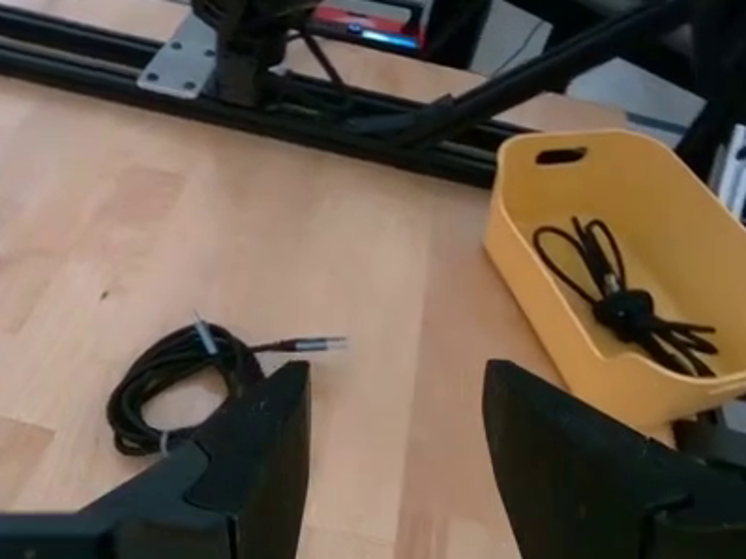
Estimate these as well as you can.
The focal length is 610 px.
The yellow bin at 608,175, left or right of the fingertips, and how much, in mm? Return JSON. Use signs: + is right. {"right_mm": 189}
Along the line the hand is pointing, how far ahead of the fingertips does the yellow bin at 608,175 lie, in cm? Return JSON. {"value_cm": 36.1}
